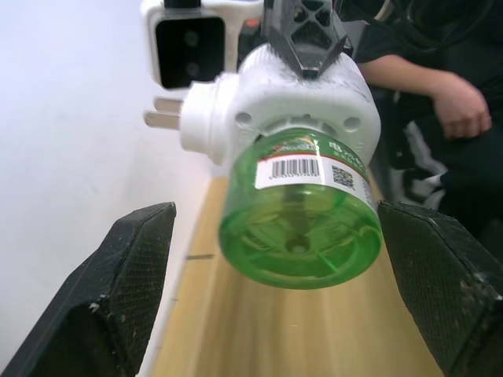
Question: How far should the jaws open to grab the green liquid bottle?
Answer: 4.6 cm

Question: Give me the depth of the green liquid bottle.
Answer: 9.2 cm

